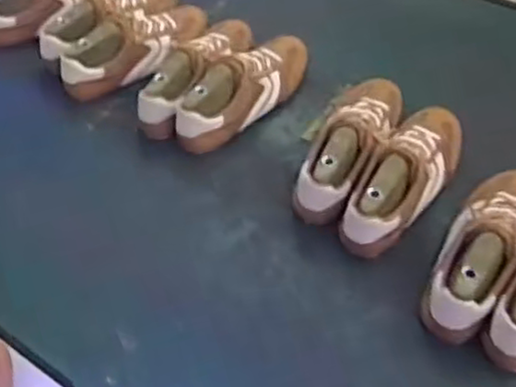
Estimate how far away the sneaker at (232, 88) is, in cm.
96.6
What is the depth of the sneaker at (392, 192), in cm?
84.8
